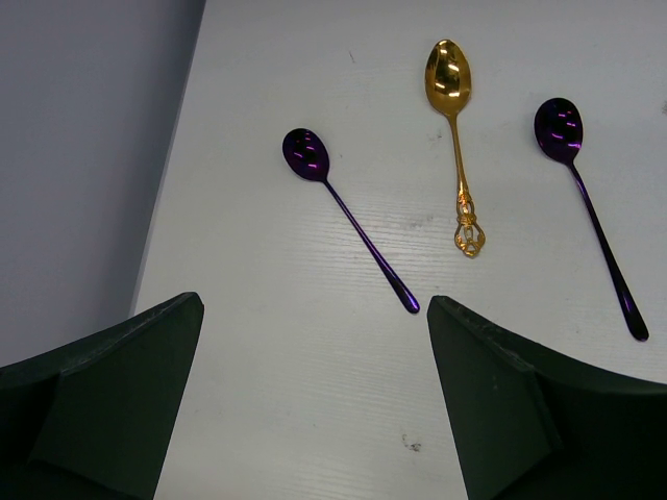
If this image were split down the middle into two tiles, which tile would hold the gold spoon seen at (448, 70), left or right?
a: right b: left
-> a
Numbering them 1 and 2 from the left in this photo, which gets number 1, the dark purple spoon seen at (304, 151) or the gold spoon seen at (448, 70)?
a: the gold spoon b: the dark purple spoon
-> b
